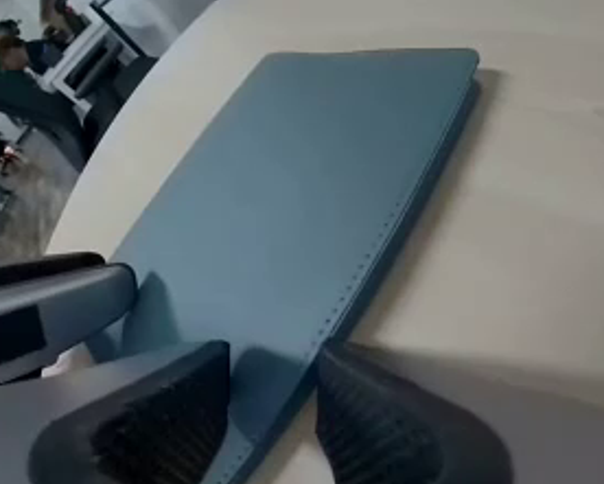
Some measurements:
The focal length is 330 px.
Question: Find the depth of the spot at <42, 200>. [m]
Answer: 2.753 m.

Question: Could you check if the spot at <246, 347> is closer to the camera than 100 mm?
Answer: No.

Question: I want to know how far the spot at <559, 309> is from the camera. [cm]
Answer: 8.9 cm.

